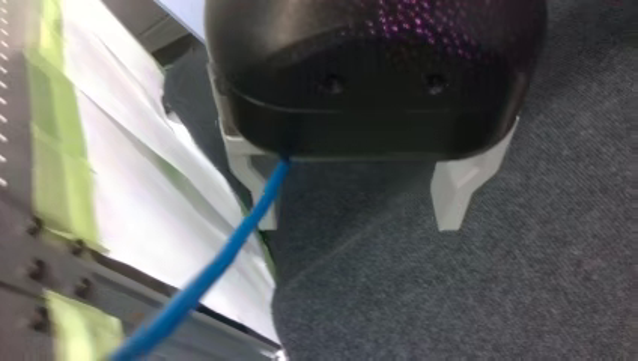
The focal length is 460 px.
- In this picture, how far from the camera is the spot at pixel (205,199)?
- approx. 0.610 m
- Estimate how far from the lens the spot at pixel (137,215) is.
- approx. 0.379 m
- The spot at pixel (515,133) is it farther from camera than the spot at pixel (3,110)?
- yep
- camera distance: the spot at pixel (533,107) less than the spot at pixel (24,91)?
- nope
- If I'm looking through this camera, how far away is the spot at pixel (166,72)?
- approx. 0.921 m
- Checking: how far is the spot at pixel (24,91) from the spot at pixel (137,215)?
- approx. 0.121 m
